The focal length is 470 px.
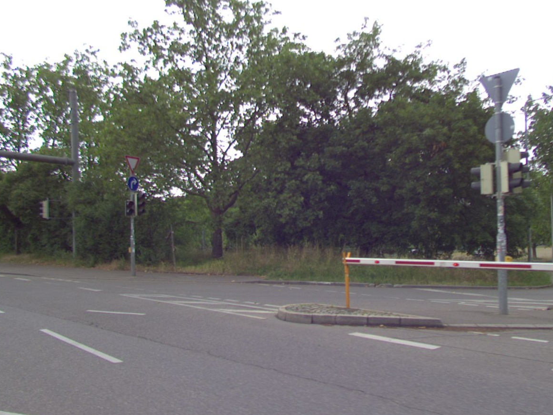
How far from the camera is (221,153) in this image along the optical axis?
2287 cm

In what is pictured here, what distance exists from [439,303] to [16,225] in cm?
2877

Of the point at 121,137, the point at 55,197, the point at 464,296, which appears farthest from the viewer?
the point at 55,197

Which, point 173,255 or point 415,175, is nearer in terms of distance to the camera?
point 415,175

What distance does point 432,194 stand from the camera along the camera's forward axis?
1754 cm

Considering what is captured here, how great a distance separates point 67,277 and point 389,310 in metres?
14.7

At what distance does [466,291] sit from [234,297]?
789 centimetres

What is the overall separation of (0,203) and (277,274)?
18.1 metres

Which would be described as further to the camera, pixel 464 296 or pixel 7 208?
pixel 7 208

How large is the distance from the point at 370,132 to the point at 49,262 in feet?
60.0

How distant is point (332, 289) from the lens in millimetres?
14970

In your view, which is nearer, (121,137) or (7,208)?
(121,137)

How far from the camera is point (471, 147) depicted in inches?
666

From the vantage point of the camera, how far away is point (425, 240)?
19.2m

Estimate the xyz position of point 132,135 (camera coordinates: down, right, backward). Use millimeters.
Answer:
(-2971, -6152, -20591)

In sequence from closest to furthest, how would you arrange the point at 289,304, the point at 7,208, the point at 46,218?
the point at 289,304 < the point at 46,218 < the point at 7,208

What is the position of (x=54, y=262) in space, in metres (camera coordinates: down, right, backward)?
(2.95, -12.08, -26.02)

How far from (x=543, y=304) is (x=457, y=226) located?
794 cm

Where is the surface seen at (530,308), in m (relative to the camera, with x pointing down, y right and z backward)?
(2.23, 5.76, -10.45)

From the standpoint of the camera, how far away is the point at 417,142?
55.9ft

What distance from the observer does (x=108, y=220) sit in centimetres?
2275

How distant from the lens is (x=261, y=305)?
1122cm

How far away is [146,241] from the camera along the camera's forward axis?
21.6 m
